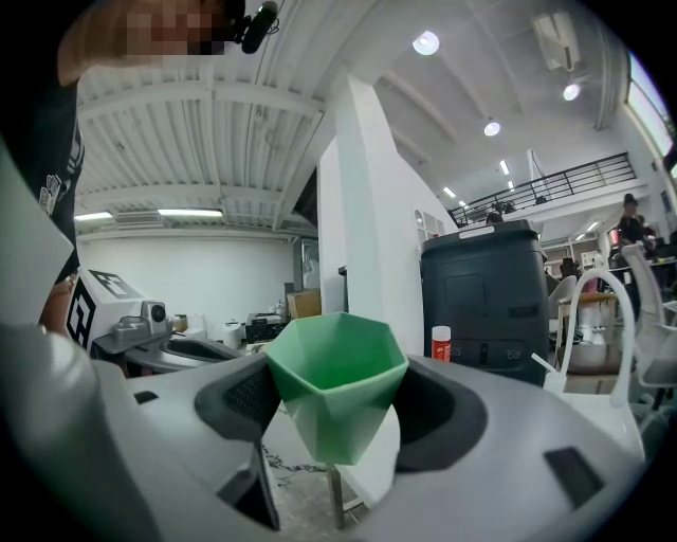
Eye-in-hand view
What depth does the camera see the spot @ [336, 394] at, in meters? Number only.
0.059
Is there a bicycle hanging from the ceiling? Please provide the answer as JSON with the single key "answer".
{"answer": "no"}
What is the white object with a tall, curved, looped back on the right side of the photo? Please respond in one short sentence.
It is a white chair.
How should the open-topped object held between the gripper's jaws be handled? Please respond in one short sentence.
It should be held upright with a gentle, even grip on its sides.
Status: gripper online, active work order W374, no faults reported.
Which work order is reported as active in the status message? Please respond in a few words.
Work order W374
